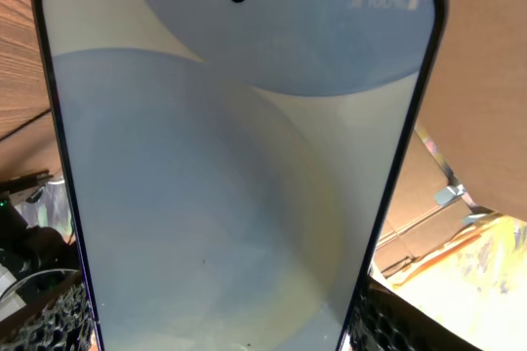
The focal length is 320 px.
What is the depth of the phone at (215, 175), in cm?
7.5
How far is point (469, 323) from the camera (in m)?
0.98
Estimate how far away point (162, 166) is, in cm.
7.5
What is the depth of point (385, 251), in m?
0.99
